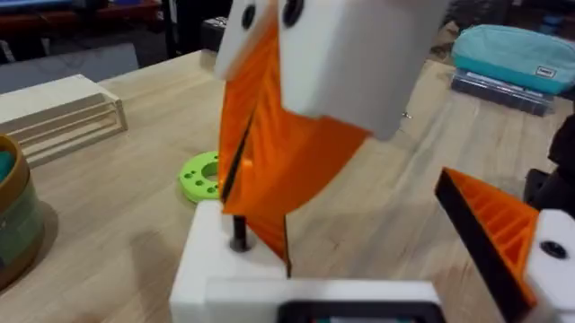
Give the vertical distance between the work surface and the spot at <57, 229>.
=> approximately 0.0 centimetres
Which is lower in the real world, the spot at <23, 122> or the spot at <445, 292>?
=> the spot at <445, 292>
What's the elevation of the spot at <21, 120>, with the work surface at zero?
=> approximately 4.9 centimetres
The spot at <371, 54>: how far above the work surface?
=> approximately 26.2 centimetres
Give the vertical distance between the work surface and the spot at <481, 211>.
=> approximately 20.9 centimetres
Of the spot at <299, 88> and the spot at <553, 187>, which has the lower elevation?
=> the spot at <553, 187>
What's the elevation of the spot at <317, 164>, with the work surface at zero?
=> approximately 23.2 centimetres
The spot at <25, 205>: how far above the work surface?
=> approximately 6.5 centimetres
